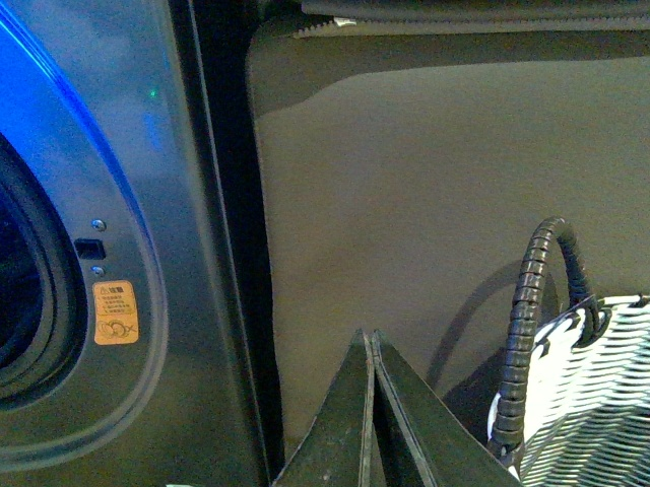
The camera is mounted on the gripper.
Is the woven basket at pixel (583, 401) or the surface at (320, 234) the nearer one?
It looks like the surface at (320, 234) is nearer.
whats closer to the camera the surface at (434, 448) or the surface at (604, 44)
That would be the surface at (434, 448).
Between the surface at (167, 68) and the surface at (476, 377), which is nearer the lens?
The surface at (167, 68) is the nearer one.
